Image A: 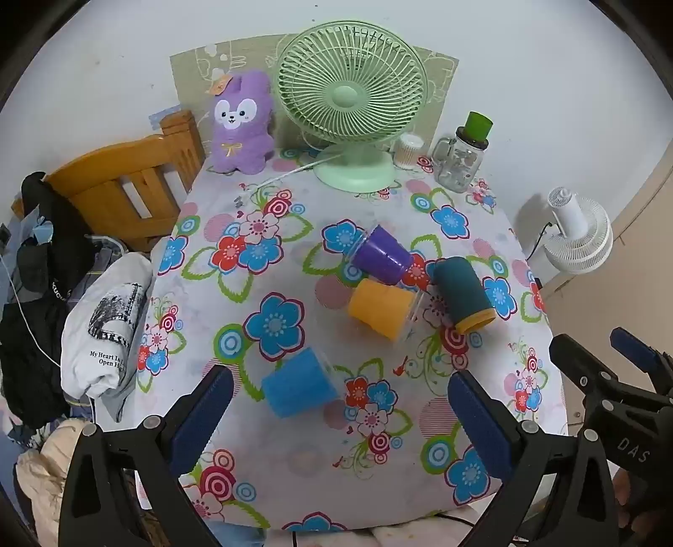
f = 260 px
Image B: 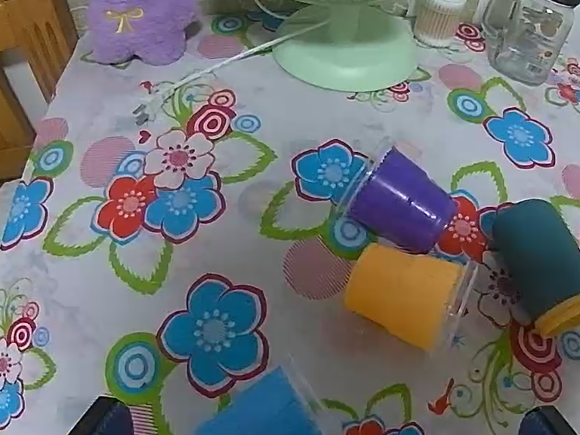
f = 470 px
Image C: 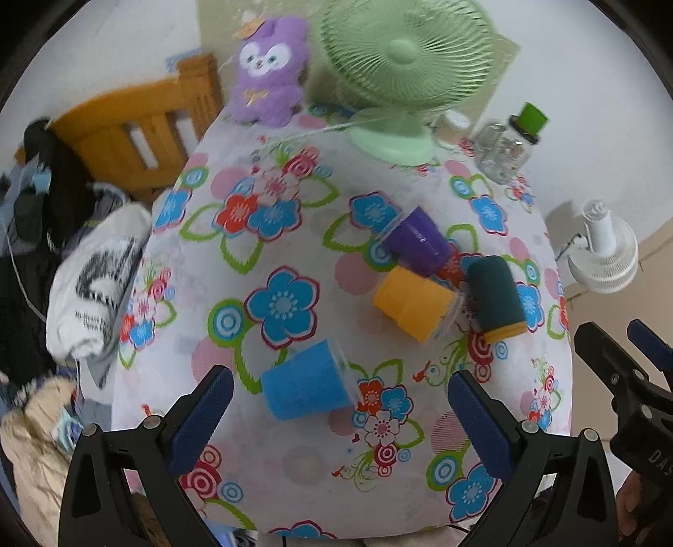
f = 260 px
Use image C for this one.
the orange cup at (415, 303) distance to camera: 24.8 cm
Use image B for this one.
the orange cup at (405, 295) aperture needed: 7.4 cm
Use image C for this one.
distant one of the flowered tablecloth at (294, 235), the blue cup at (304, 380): The flowered tablecloth
